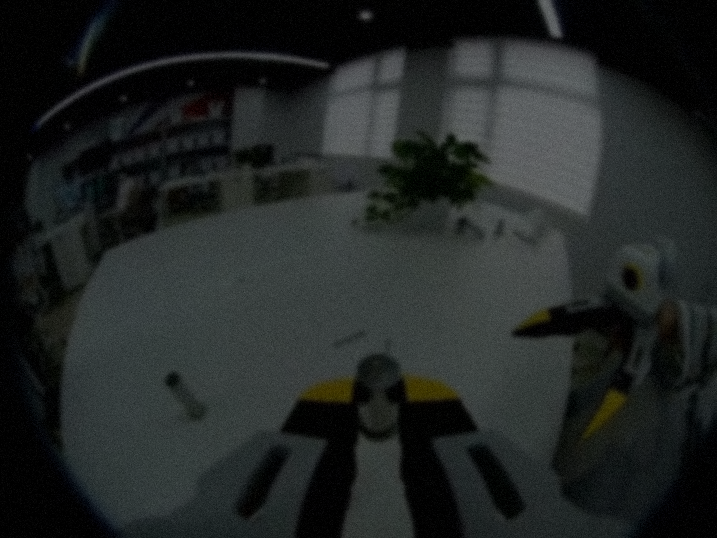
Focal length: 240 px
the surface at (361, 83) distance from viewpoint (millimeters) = 2848
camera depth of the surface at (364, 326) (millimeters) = 361
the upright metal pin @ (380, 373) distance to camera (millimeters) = 105
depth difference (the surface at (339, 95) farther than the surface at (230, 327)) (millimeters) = 2907
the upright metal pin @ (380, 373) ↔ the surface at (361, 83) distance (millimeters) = 4102
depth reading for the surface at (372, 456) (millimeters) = 185
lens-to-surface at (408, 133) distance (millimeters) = 2582
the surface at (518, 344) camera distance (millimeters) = 347
